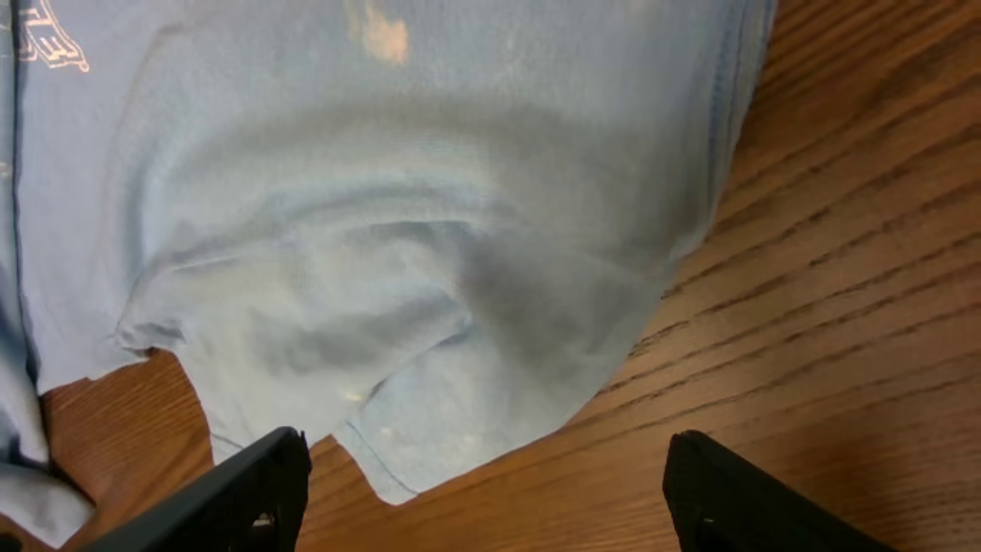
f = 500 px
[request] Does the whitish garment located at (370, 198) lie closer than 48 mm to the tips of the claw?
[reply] nope
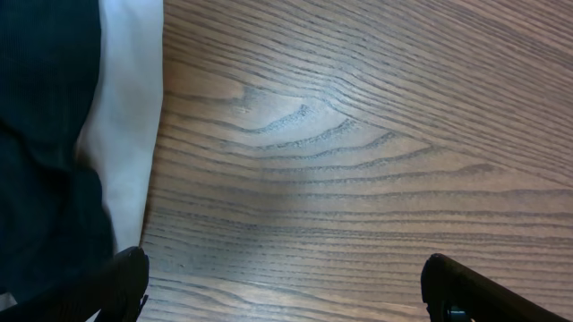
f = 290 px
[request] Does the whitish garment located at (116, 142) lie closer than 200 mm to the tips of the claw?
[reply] yep
